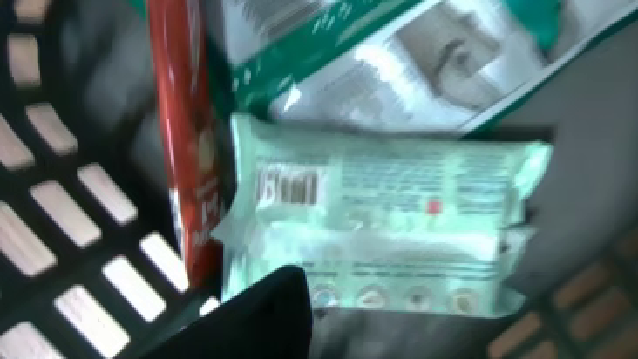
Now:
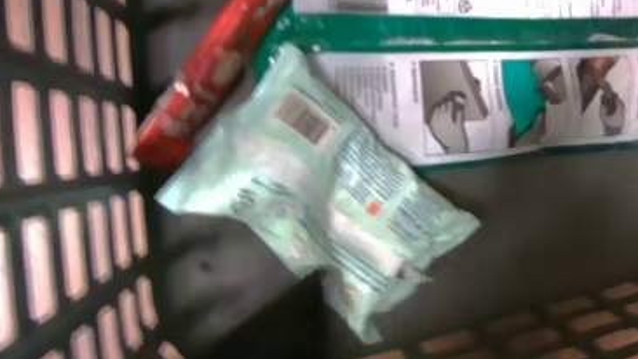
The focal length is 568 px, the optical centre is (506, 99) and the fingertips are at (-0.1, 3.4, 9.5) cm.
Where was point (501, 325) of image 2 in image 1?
[630, 239]
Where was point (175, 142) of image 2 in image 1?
[209, 248]
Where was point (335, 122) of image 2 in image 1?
[322, 167]
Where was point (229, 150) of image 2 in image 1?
[243, 254]
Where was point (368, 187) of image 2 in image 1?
[411, 192]
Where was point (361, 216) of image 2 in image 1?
[426, 222]
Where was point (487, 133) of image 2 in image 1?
[512, 66]
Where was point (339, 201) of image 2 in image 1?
[395, 224]
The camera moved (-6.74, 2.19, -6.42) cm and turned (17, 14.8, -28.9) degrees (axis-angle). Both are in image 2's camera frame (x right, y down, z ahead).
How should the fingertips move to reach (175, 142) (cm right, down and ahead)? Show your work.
Match in image 1: (209, 248)
Lens distortion: small
Corrected for the turn = (209, 248) rotated by (-17, -14.8, 28.9) degrees = (-154, 226)
Shift in x = -154 - 175 = -329 px
Pixels from centre = -154 - 506 = -660 px
Depth = (focal length * move right - pixels from centre * move ahead) / shift = (568 * (-6.74) - (-660) * (-6.42)) / (-329) = (-3828.32 - 4237.2) / (-329) = -8065.52 / (-329) = 24.5 cm
Right of the camera = (x - centre x) * depth / focal length = (175 - 506) * 24.5 / 568 = -14.3 cm
Down from the camera = (y - centre y) * depth / focal length = (142 - 99) * 24.5 / 568 = 1.9 cm
Offset = (right, down, depth) - fingertips = (-14.3, 1.9, 24.5) - (-0.1, 3.4, 9.5) = (-14.2, -1.5, 15.0) cm
If I closed now, would that point be between the fingertips? no
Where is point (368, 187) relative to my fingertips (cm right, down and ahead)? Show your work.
Match in image 1: (411, 192)
Lens distortion: small
Corrected for the turn = (411, 192) rotated by (-17, -14.8, 28.9) degrees = (151, 278)
Shift in x = 151 - 368 = -217 px
Pixels from centre = 151 - 506 = -355 px
Depth = (focal length * move right - pixels from centre * move ahead) / shift = (568 * (-6.74) - (-355) * (-6.42)) / (-217) = (-3828.32 - 2279.1) / (-217) = -6107.42 / (-217) = 28.1 cm
Right of the camera = (x - centre x) * depth / focal length = (368 - 506) * 28.1 / 568 = -6.8 cm
Down from the camera = (y - centre y) * depth / focal length = (187 - 99) * 28.1 / 568 = 4.4 cm
Offset = (right, down, depth) - fingertips = (-6.8, 4.4, 28.1) - (-0.1, 3.4, 9.5) = (-6.7, 1.0, 18.6) cm
If I closed now, would that point be between the fingertips? no
